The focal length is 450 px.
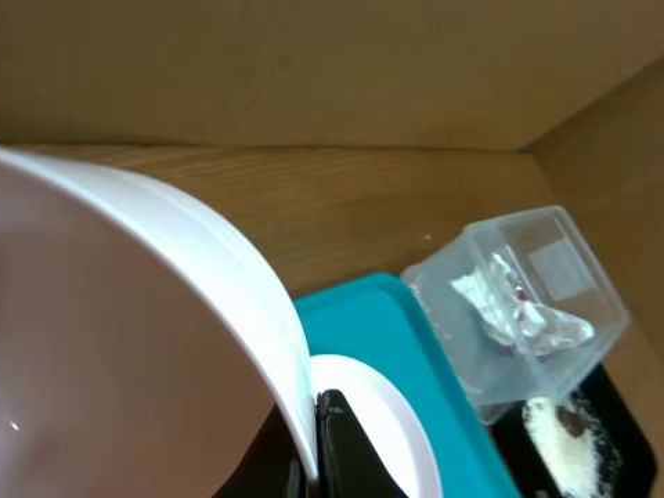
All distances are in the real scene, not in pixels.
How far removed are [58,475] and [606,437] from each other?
732 mm

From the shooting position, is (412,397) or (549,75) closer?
(412,397)

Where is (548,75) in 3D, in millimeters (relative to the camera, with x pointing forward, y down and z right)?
(660, -251, 312)

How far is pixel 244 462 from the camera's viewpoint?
0.063 meters

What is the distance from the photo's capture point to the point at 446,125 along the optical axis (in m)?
0.662

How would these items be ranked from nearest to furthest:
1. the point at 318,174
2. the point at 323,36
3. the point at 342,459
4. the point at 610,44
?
the point at 342,459, the point at 323,36, the point at 318,174, the point at 610,44

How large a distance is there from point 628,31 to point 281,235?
1.886 feet

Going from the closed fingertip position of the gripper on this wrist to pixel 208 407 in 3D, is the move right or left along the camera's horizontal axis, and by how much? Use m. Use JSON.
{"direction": "left", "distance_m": 0.029}

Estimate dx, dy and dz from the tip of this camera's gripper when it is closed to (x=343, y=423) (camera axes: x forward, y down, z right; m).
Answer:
(-0.020, -0.005, 0.007)

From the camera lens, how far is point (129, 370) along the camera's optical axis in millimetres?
131

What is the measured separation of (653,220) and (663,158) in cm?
12.3

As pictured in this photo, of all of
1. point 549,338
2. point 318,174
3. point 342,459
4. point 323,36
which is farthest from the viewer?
point 549,338

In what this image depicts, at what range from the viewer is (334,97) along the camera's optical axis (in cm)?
45.1

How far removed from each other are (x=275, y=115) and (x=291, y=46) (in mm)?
91

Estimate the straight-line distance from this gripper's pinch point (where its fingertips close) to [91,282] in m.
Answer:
0.073

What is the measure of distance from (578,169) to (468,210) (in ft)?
1.430

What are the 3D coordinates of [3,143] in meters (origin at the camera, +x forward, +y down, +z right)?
(0.309, -0.076, -0.235)

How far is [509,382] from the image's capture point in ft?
1.480

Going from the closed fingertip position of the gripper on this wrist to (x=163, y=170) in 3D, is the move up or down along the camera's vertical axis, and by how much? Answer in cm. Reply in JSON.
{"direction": "up", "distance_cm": 10.2}

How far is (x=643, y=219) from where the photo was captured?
3.064 ft

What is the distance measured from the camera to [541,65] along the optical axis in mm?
607

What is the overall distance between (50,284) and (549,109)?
87.6 centimetres

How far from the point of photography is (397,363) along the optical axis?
453 millimetres

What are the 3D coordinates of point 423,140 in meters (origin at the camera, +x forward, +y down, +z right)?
(0.684, -0.163, 0.138)

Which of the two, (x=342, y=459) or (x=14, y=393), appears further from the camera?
(x=14, y=393)

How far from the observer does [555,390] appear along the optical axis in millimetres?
432

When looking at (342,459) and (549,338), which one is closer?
(342,459)
